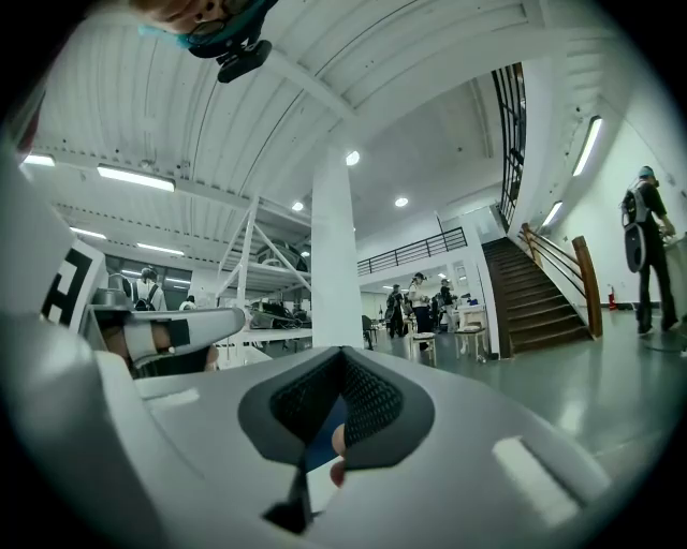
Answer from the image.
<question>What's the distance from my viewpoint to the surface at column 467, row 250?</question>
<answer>4.46 meters.</answer>
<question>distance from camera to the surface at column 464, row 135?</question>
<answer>3.29 meters.</answer>
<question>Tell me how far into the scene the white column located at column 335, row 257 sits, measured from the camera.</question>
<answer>1.03 meters.</answer>
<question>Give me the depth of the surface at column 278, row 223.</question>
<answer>1.23 meters.</answer>
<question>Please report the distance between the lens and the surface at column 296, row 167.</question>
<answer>1.80 meters.</answer>
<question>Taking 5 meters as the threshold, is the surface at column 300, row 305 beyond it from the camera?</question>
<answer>Yes.</answer>
